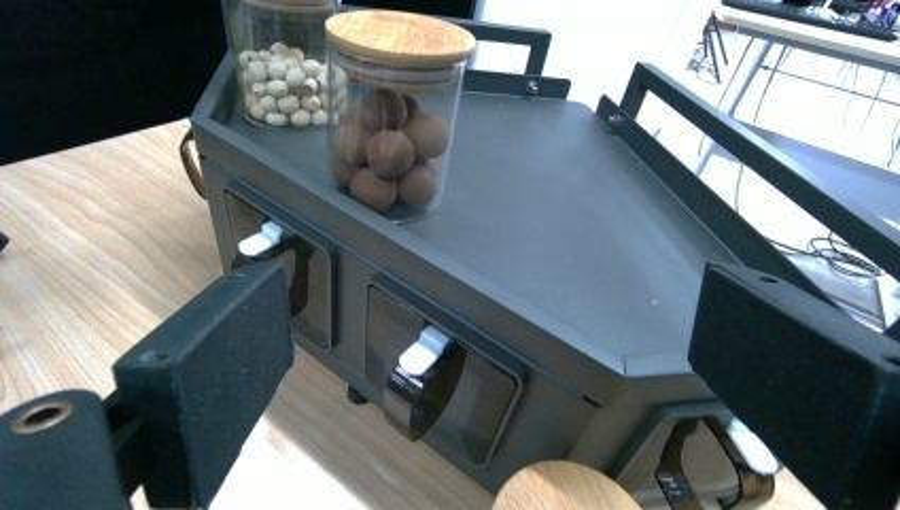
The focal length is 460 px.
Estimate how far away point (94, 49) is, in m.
1.023
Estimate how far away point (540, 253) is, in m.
0.215
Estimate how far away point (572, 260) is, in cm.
21.5
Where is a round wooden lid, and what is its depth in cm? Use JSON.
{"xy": [395, 37], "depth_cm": 17.9}
